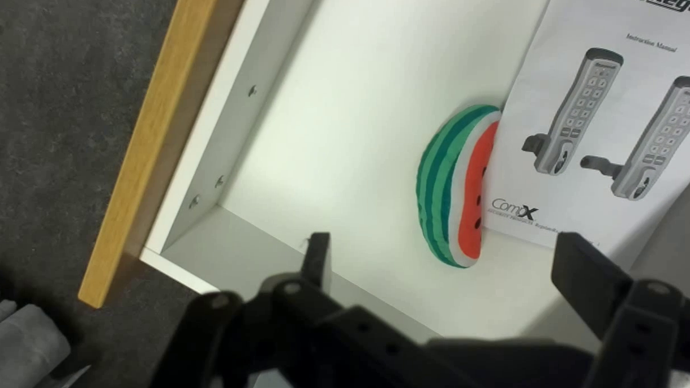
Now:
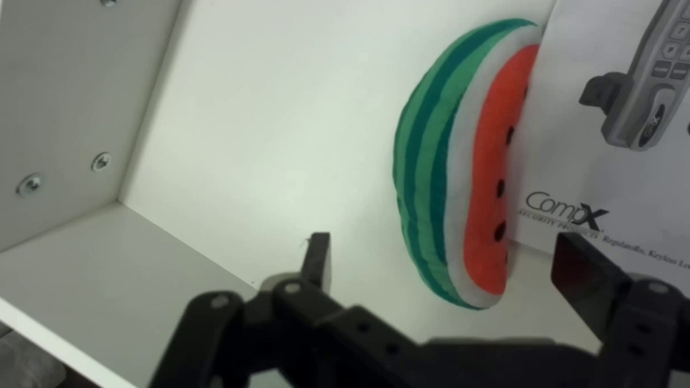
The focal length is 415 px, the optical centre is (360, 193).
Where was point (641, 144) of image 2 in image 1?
[555, 172]
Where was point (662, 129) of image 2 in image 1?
[567, 164]
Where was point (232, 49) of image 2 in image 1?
[309, 109]
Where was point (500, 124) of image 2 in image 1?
[479, 168]
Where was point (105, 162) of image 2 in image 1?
[222, 182]
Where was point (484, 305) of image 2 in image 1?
[468, 265]
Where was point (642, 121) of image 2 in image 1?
[555, 159]
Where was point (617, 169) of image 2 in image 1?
[543, 185]
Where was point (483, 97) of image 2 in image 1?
[470, 155]
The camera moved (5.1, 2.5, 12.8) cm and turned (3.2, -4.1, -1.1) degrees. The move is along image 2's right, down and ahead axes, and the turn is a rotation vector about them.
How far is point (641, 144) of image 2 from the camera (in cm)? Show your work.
Match in image 1: (555, 172)
Lens distortion: small
Corrected for the turn = (555, 172) rotated by (-3.2, 4.1, 1.1) degrees = (593, 199)
Disparity in y = 199 − 144 = 55 px
Pixels from centre = 199 − 193 = 6 px
Depth = (focal length × move down − pixels from centre × move ahead) ÷ disparity = (415 × 2.5 − 6 × 12.8) ÷ 55 = (1037.5 − 76.8) ÷ 55 = 960.7 ÷ 55 = 17.5 cm
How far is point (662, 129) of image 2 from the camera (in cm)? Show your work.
Match in image 1: (567, 164)
Lens distortion: small
Corrected for the turn = (567, 164) rotated by (-3.2, 4.1, 1.1) degrees = (605, 191)
Disparity in y = 191 − 129 = 62 px
Pixels from centre = 191 − 193 = -2 px
Depth = (focal length × move down − pixels from centre × move ahead) ÷ disparity = (415 × 2.5 − (-2) × 12.8) ÷ 62 = (1037.5 − (-25.6)) ÷ 62 = 1063.1 ÷ 62 = 17.1 cm
